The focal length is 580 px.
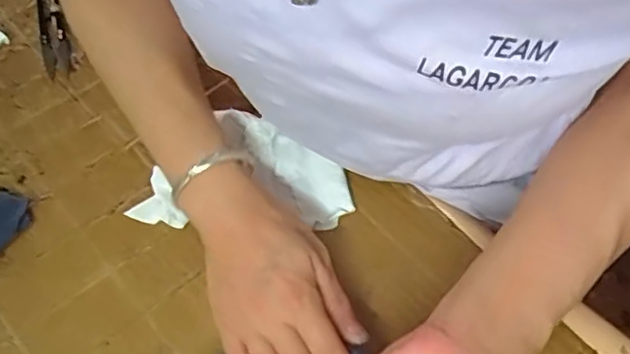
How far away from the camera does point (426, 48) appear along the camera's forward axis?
0.830 ft

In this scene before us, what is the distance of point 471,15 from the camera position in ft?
0.775

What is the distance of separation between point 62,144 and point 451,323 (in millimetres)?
312

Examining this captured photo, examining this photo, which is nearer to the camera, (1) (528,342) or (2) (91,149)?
(1) (528,342)

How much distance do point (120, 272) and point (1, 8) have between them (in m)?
0.281

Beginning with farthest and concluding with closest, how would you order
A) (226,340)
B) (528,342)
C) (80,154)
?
(80,154) > (226,340) > (528,342)

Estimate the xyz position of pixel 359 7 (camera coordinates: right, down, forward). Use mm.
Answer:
(17, -69, 251)

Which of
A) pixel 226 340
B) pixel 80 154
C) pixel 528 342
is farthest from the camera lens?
pixel 80 154

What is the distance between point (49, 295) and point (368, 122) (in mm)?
244

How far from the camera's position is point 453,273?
1.345ft

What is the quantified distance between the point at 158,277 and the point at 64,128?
0.149 meters

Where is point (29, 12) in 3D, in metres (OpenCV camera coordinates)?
(-0.253, -0.144, 0.501)

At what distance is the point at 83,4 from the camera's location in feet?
1.249

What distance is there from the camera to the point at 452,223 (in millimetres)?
426

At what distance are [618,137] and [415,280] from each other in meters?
0.148

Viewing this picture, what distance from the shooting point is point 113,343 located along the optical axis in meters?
0.370

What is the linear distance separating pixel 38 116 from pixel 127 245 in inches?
5.49

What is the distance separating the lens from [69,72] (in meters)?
0.472

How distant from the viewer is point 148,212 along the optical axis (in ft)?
1.355

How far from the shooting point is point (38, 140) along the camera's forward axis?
439 mm

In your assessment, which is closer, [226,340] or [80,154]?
[226,340]

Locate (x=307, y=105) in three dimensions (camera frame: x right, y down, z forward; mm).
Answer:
(-6, -39, 334)
